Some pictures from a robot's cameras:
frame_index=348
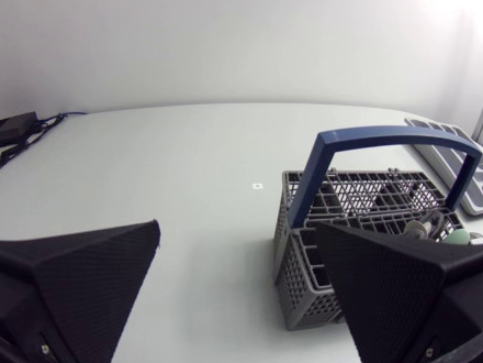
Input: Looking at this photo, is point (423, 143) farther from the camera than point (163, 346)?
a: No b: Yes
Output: a
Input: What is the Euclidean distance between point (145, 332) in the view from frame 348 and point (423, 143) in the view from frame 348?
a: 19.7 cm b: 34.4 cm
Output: b
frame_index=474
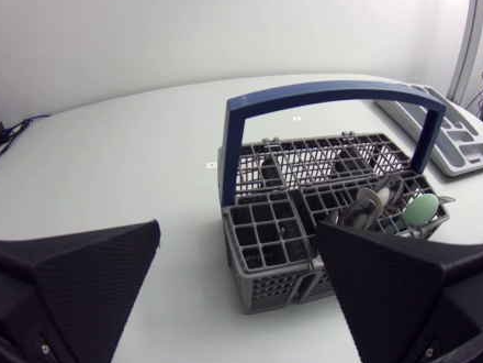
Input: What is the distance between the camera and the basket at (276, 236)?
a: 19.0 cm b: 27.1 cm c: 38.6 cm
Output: a
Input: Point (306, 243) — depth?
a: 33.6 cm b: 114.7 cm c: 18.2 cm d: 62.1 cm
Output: c
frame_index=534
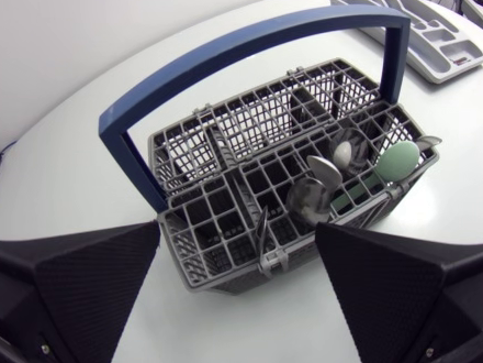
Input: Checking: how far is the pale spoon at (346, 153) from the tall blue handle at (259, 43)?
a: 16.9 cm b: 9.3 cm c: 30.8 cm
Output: b
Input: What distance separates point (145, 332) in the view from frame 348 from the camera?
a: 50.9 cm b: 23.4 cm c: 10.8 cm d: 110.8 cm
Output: b
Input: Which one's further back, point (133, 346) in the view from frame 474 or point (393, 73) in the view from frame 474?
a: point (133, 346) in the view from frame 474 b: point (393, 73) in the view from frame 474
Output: b
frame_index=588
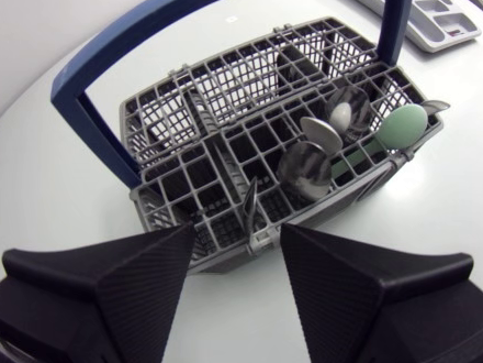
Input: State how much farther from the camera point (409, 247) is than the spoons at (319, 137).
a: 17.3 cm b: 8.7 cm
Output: b
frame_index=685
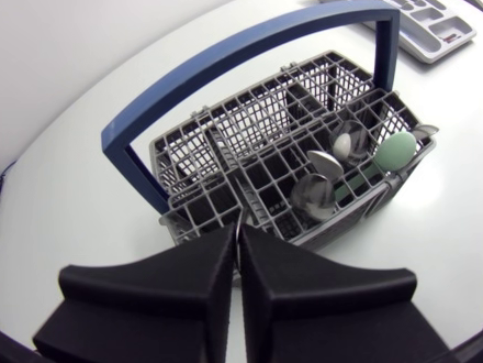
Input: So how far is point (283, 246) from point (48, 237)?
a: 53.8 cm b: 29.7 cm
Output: a
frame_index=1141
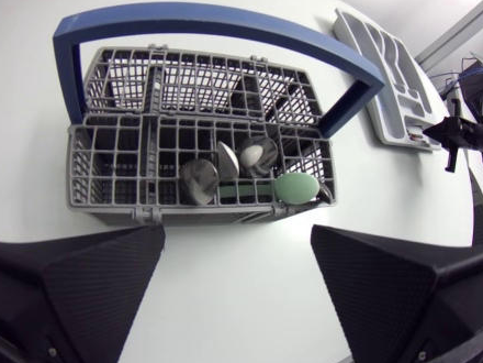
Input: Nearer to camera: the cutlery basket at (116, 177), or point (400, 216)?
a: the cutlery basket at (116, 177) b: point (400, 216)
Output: a
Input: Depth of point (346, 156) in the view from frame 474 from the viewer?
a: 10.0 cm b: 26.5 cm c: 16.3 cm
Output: b
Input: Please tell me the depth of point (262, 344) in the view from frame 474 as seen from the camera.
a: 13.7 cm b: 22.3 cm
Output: b
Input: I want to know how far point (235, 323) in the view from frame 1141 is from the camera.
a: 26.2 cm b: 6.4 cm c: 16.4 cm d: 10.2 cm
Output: a
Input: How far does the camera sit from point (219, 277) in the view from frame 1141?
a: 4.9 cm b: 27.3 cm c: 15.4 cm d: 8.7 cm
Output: b
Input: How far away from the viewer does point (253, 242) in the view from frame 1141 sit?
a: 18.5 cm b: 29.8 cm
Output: b
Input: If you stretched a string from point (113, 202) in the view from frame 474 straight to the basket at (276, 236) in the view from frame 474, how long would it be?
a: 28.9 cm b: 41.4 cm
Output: a
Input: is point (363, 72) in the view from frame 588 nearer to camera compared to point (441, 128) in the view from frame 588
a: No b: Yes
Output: a
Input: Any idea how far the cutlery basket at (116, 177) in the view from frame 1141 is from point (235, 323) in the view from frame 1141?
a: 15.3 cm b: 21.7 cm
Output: b
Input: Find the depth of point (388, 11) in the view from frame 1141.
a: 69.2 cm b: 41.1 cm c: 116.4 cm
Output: a
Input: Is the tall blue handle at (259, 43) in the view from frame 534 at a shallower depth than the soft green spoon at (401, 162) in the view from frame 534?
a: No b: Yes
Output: b
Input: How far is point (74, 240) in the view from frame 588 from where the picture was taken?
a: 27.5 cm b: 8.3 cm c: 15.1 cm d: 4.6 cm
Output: a
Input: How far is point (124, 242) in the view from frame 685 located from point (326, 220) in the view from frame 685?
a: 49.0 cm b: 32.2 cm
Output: b
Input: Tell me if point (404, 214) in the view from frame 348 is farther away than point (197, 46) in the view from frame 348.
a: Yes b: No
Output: b
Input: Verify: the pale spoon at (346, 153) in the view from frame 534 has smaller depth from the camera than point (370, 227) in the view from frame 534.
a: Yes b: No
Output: a
